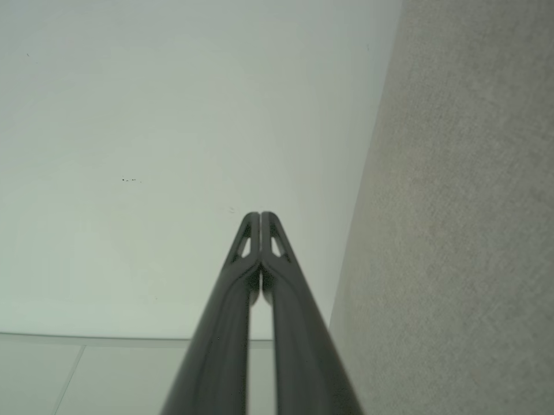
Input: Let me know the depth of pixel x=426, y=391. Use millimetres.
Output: 237 mm
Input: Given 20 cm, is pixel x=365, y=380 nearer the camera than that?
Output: no
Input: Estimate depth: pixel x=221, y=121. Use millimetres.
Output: 590 mm
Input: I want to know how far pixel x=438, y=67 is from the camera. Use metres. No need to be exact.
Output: 0.22 m
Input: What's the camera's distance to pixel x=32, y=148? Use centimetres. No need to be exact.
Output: 58 cm
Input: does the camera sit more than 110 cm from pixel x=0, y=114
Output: no
